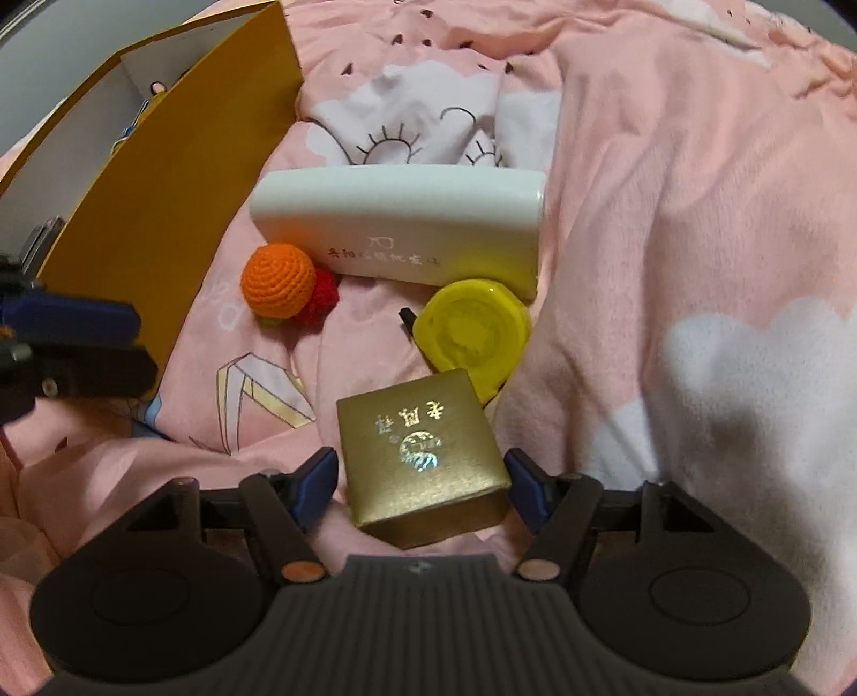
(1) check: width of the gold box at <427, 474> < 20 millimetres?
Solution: nope
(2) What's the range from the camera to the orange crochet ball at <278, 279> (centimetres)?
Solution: 19.4 centimetres
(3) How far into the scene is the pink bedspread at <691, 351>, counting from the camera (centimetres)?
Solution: 8.6 centimetres
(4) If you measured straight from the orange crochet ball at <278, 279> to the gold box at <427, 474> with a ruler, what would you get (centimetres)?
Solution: 12.7 centimetres
